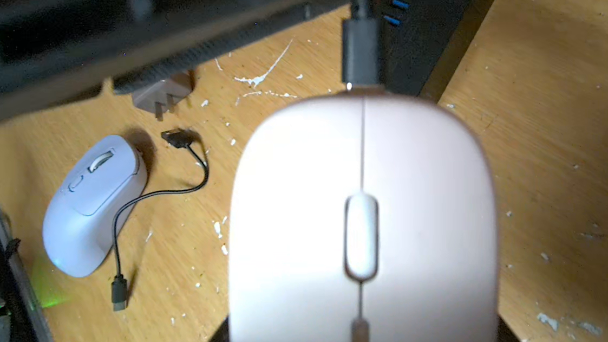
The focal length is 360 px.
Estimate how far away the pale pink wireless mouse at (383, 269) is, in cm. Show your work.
Physical size: about 5.1 cm
Endpoints: (228, 269), (497, 269)
Apparent size = 497 - 228 = 269 px
Distance = focal length * physical size / apparent size = 360 * 5.1 / 269 = 6.8 cm
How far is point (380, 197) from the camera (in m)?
0.068
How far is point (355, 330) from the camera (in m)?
0.068
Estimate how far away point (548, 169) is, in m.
0.177
